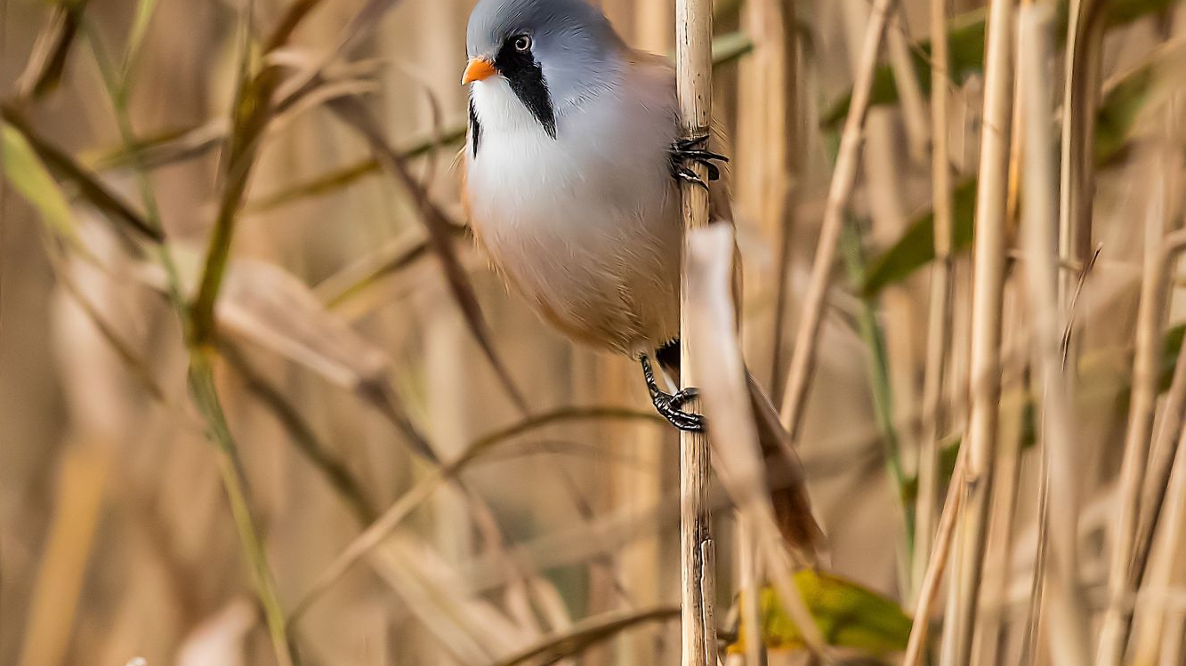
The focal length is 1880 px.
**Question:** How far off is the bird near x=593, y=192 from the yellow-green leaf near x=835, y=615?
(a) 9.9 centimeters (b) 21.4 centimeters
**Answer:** a

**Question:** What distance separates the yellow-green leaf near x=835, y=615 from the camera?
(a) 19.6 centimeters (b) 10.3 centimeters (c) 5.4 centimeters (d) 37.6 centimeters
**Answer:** d

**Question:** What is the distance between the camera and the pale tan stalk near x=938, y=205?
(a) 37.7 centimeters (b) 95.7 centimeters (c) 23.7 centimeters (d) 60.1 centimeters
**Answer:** a

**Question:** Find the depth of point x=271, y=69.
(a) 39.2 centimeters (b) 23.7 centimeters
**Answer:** a

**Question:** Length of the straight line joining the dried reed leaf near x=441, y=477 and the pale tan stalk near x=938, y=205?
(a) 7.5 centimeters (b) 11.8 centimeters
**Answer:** b

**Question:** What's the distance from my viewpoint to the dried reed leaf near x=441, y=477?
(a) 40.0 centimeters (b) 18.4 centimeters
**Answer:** a

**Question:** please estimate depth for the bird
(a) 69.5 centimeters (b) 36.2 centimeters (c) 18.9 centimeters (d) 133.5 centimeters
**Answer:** b

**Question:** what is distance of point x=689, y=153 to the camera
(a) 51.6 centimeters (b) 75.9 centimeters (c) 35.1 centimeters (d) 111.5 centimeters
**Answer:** c

